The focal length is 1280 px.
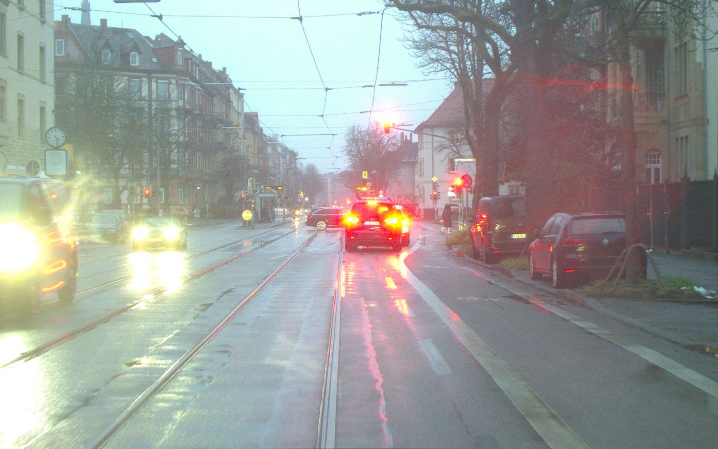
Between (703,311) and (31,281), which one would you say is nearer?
(31,281)

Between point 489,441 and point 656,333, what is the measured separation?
8232 millimetres

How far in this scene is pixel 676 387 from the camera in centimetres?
1112

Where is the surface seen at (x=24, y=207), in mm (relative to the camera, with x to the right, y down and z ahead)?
(-4923, -188, 18982)

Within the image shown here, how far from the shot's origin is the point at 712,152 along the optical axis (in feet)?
176

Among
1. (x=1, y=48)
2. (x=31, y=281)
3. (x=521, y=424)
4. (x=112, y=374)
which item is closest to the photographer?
(x=521, y=424)

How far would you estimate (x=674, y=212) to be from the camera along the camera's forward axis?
1415 inches

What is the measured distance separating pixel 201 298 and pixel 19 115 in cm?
4298

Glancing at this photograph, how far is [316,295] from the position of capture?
20.7m

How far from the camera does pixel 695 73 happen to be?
56.2m

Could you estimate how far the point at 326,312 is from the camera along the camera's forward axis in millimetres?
17949

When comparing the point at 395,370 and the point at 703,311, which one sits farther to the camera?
the point at 703,311

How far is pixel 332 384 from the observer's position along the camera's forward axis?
11.0m

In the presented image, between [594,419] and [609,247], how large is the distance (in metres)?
14.8

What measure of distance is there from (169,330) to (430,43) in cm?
4041

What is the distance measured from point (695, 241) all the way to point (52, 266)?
816 inches

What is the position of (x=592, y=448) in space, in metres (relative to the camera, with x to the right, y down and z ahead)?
(1.52, 1.46, 8.25)

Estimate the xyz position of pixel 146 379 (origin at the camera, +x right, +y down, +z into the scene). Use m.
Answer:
(-1.84, 1.39, 11.23)

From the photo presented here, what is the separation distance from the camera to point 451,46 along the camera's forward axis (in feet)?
166

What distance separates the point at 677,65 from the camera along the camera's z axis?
58393 mm

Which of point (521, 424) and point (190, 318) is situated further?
point (190, 318)

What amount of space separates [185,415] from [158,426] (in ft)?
2.11

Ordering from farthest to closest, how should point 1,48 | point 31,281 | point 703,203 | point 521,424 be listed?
1. point 1,48
2. point 703,203
3. point 31,281
4. point 521,424
